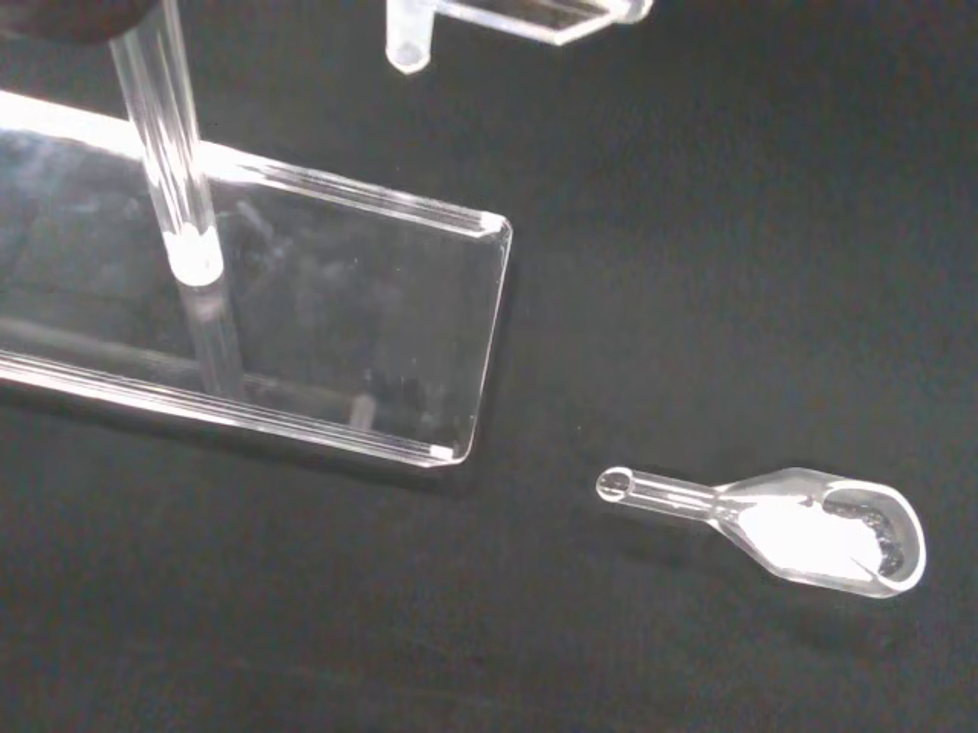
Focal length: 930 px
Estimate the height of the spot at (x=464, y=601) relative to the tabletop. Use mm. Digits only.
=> 0
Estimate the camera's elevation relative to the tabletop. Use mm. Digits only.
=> 285
